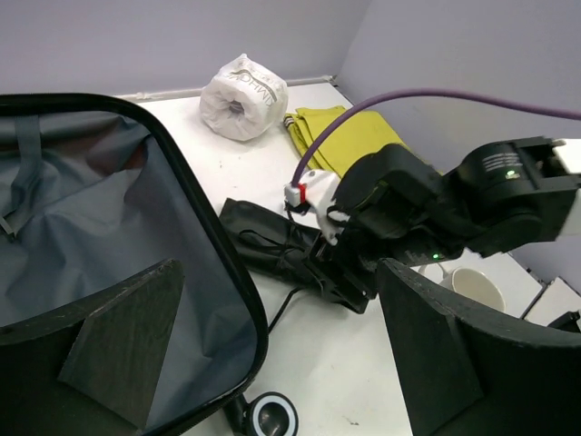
1. quick q: the spot at x=3, y=212 under 20 cm from the cam? (yes/no)
No
2. Where along the depth axis is the spot at x=41, y=164, counting from the camera?
Around 43.9 cm.
3. Answer this for the image: the spot at x=524, y=154 closer to the camera than the spot at x=231, y=88? (yes/no)
Yes
4. Could you estimate how much farther the spot at x=564, y=37 is from the camera than the spot at x=210, y=232?
Something like 22.9 cm.
5. Under 100 cm from the camera, the spot at x=239, y=196? (yes/no)
Yes
